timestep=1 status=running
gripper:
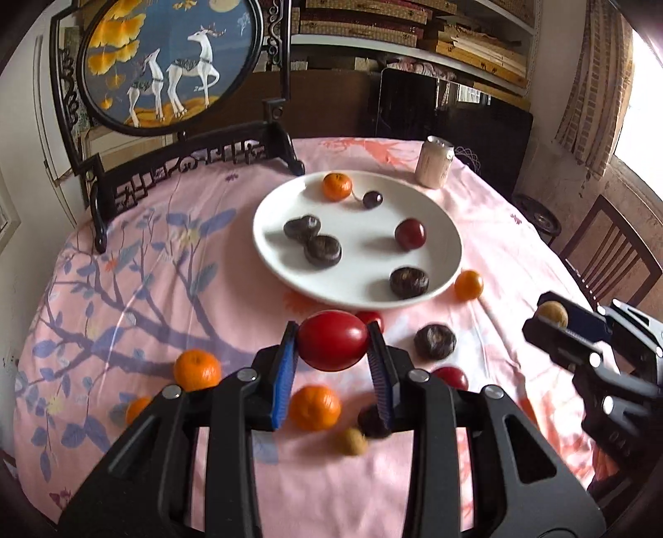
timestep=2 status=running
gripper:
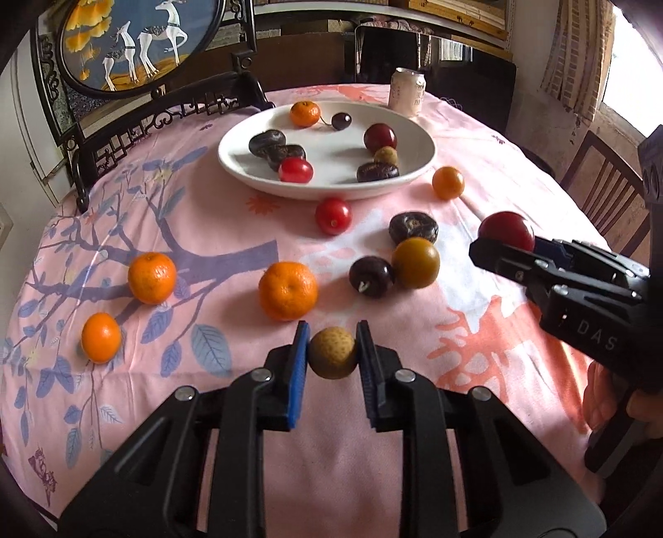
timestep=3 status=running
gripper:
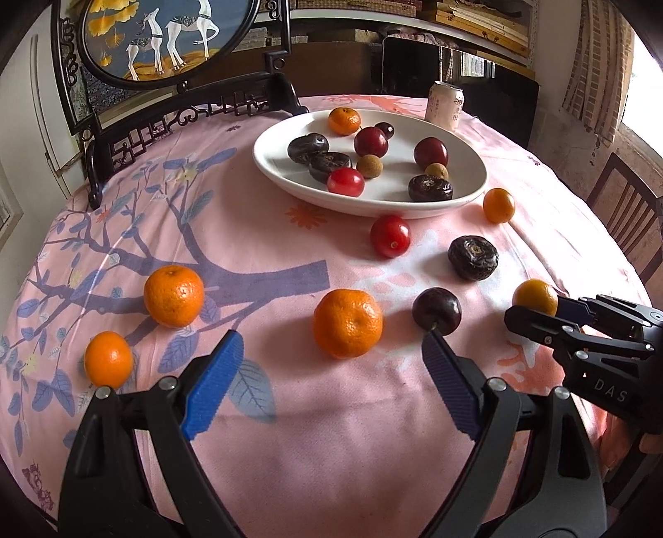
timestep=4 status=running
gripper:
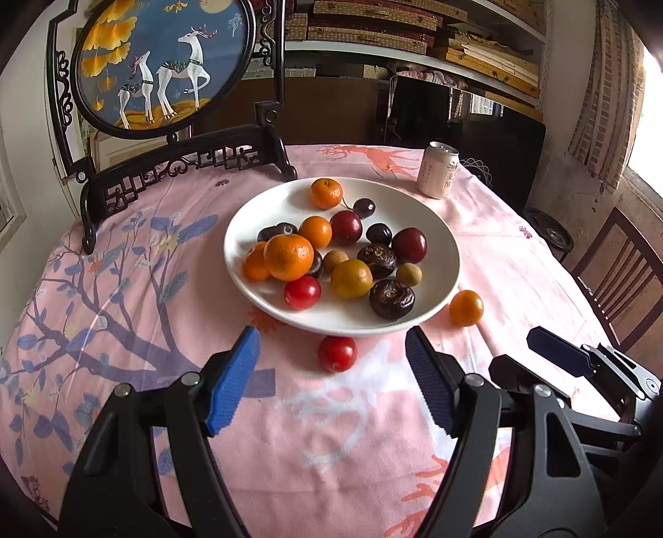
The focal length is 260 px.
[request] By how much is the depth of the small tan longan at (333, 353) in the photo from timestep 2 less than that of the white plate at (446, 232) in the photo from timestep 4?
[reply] 18.6 cm
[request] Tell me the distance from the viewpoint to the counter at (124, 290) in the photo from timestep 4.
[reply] ~22.7 cm
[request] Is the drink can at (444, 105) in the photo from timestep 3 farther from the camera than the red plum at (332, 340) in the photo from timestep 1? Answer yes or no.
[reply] Yes
